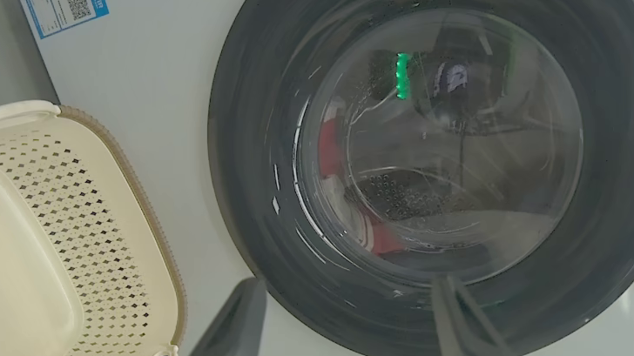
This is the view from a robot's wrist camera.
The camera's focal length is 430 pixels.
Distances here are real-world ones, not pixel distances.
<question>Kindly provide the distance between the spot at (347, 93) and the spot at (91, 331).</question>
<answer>~387 millimetres.</answer>
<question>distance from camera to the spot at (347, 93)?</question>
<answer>~468 millimetres.</answer>
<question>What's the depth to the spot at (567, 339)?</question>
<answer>~443 millimetres.</answer>
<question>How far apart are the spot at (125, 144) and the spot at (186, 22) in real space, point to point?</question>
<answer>~145 millimetres.</answer>
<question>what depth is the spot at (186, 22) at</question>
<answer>~441 millimetres.</answer>
